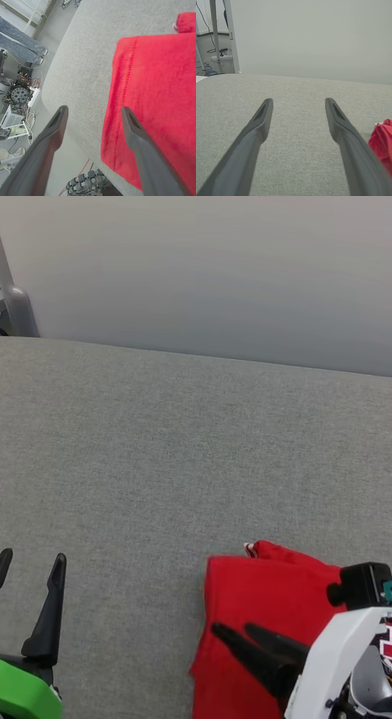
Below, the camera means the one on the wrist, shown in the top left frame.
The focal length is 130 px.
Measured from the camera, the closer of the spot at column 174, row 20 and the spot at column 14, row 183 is the spot at column 14, row 183.
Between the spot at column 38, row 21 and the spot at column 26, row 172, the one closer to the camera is the spot at column 26, row 172.
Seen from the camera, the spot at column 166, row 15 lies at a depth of 17.7 cm.
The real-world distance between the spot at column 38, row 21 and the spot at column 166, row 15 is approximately 249.5 cm.
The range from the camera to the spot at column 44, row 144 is 6.7 cm.
